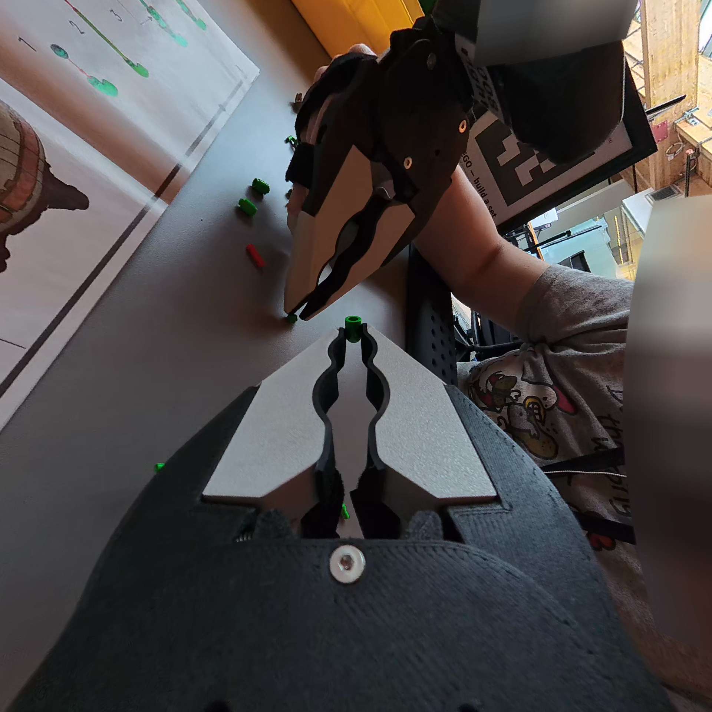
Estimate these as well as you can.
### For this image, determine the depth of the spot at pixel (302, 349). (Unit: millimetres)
It's roughly 209 mm from the lens.

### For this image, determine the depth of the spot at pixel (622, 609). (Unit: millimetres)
It's roughly 260 mm from the lens.

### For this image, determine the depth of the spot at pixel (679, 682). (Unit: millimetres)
It's roughly 235 mm from the lens.

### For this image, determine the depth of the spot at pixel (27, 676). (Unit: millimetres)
It's roughly 87 mm from the lens.

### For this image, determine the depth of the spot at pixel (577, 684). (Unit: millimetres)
It's roughly 39 mm from the lens.

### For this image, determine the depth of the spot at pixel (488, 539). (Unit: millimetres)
It's roughly 57 mm from the lens.

